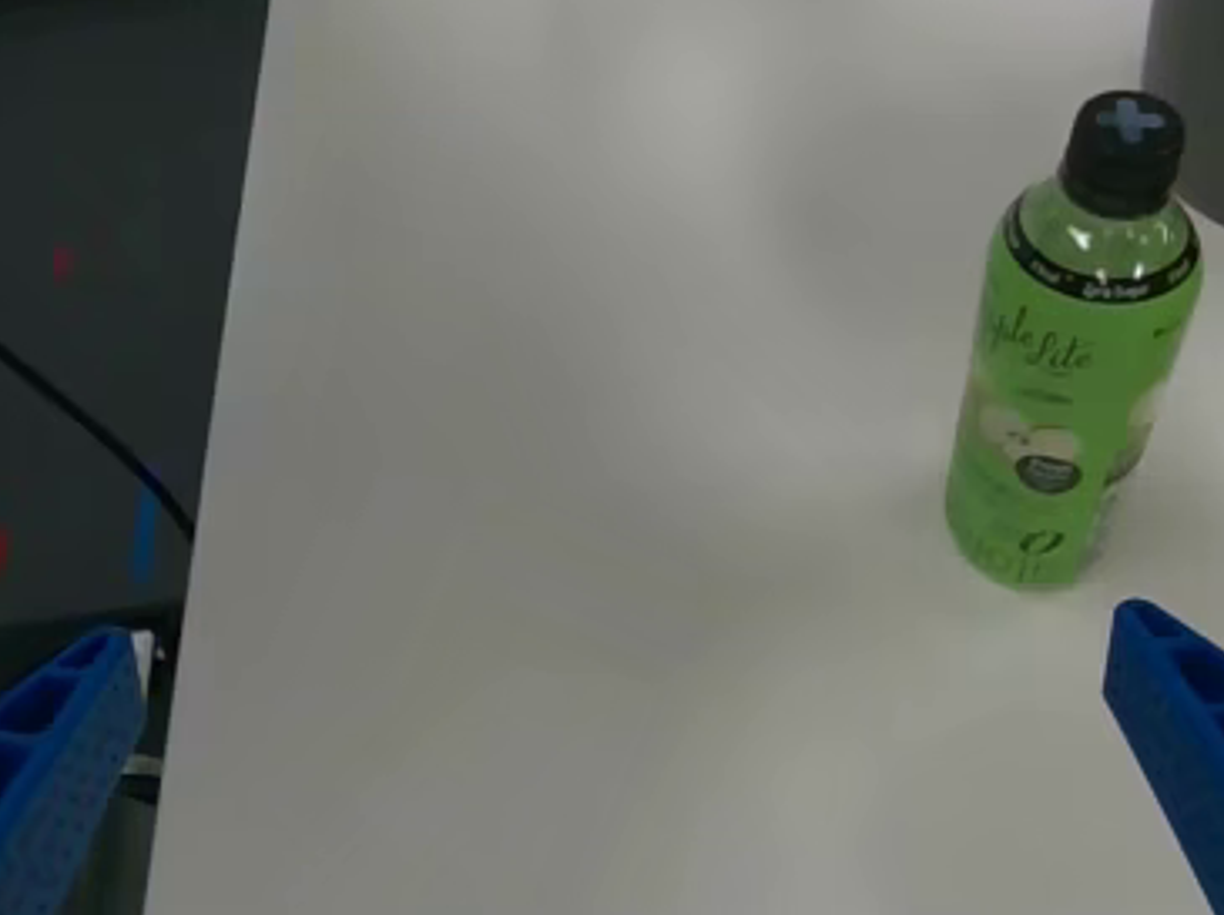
When carrying the black cap at (1115,152) past obstacles, does the arm need less clearance than with the bottle at (1081,310)?
=> yes
Does a rightward nudge carry the bottle at (1081,310) toward the centre or away from the centre of the image?
=> away from the centre
